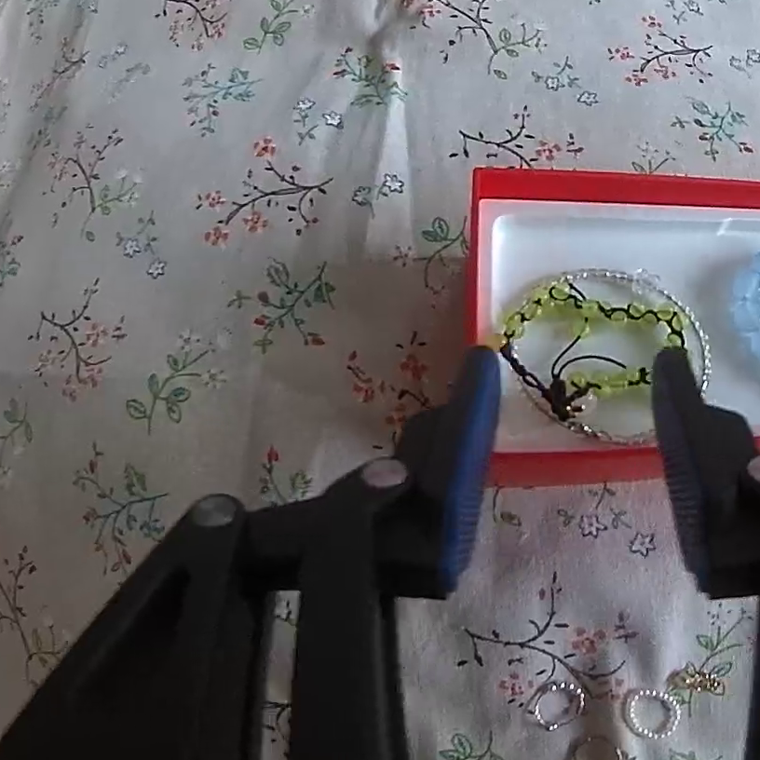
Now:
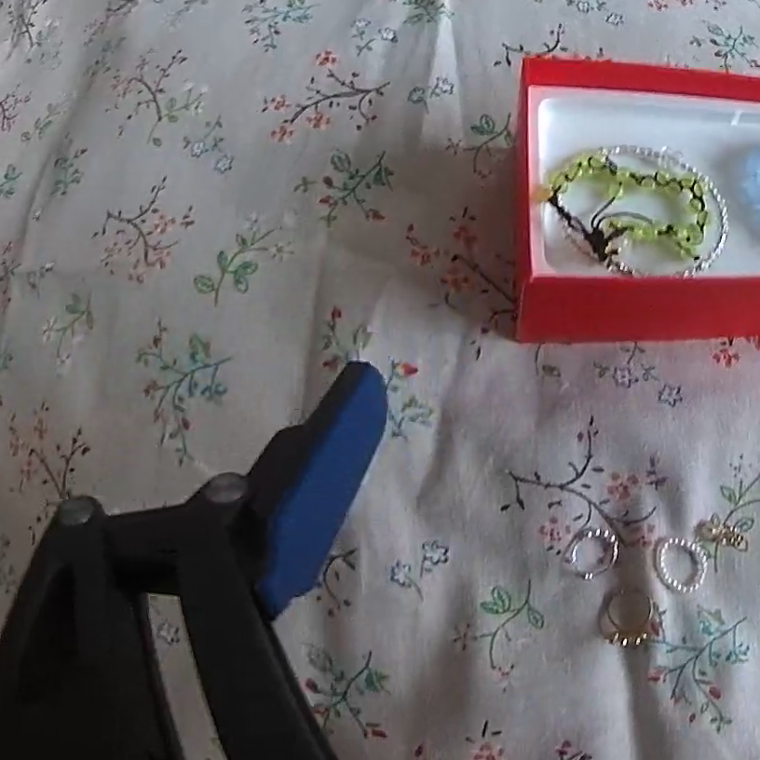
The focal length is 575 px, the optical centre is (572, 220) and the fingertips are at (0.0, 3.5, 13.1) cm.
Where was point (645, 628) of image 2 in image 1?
out of view
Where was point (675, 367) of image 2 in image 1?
[649, 511]
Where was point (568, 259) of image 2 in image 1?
[524, 414]
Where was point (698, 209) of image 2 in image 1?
[676, 345]
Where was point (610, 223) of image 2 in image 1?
[573, 377]
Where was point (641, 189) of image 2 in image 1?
[611, 324]
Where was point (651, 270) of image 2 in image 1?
[621, 428]
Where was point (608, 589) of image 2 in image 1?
[574, 738]
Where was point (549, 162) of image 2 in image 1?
[504, 293]
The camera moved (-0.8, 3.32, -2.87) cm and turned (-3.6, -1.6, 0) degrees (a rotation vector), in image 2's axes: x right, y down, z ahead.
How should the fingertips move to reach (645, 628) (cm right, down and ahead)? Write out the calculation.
Match in image 1: out of view, so can't triangulate
Depth by eye ≈ 16.0 cm
Right of the camera ≈ 2.5 cm
Down from the camera ≈ 14.0 cm
From the fingertips = (right, down, depth) - fingertips = (2.5, 14.0, 16.0) - (0.0, 3.5, 13.1) = (2.5, 10.5, 2.9) cm
Between the fingers? no
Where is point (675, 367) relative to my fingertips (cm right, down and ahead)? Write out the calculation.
Match in image 1: (649, 511)
Lens distortion: too large to triangulate
Depth by eye ≈ 21.2 cm
Right of the camera ≈ 4.0 cm
Down from the camera ≈ 5.6 cm
From the fingertips = (right, down, depth) - fingertips = (4.0, 5.6, 21.2) - (0.0, 3.5, 13.1) = (4.0, 2.1, 8.1) cm
Between the fingers? no
